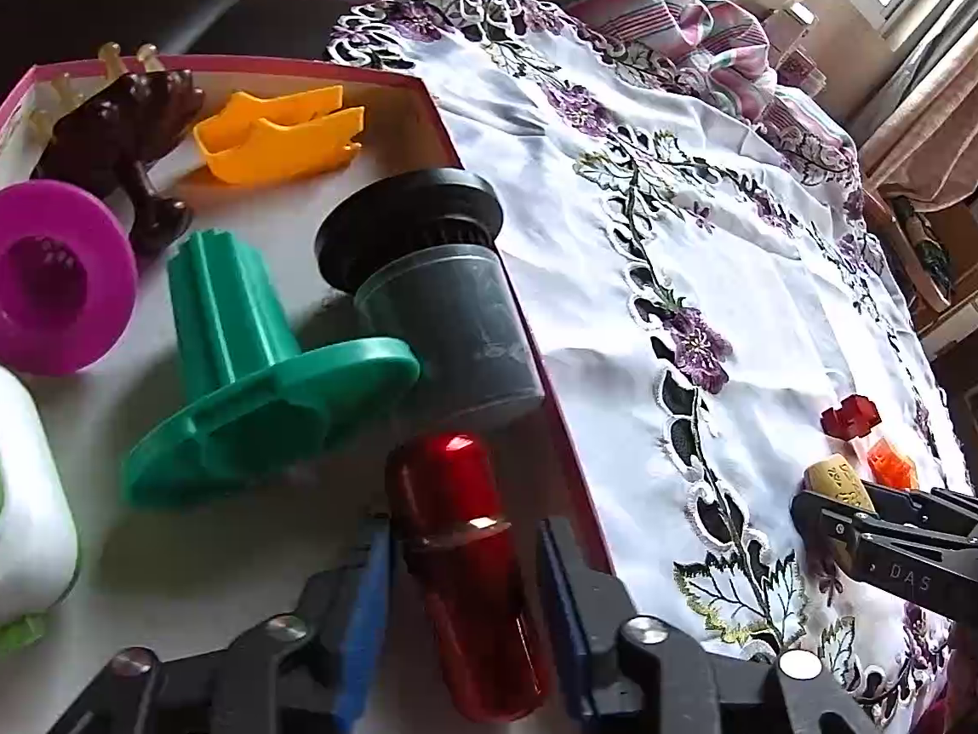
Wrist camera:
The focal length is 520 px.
grip width for the red canister (inches) = 0.9
Euclidean distance the red canister near (440, 482) to the black lid near (421, 209) (inches) = 2.8
the black lid or the red canister nearer camera = red canister
